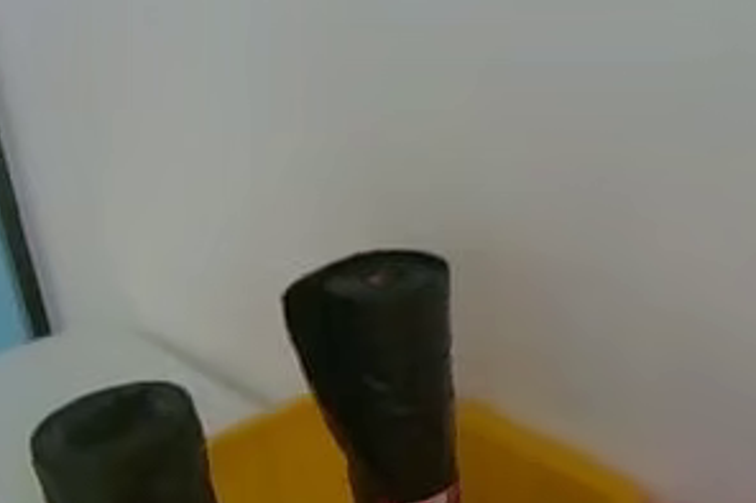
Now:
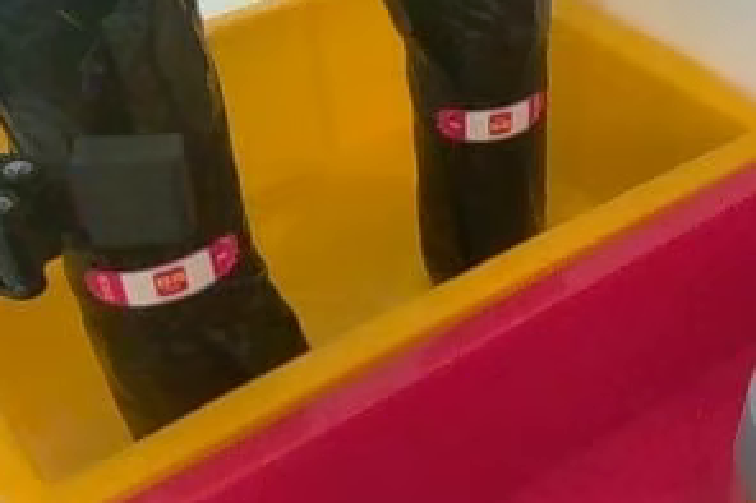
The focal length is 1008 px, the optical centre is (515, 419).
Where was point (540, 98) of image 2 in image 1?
[454, 488]
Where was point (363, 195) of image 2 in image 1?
out of view
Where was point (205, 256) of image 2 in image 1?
out of view
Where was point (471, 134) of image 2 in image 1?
out of view
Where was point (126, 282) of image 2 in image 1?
out of view
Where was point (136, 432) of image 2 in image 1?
out of view
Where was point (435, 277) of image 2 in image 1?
out of view
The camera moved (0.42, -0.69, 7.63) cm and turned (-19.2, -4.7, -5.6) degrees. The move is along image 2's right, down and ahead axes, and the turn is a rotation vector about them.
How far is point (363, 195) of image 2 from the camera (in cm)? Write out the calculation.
Match in image 1: out of view, so can't triangulate
Depth by eye ≈ 37.8 cm
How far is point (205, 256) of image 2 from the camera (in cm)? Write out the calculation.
Match in image 1: out of view, so can't triangulate
Depth by eye ≈ 22.7 cm
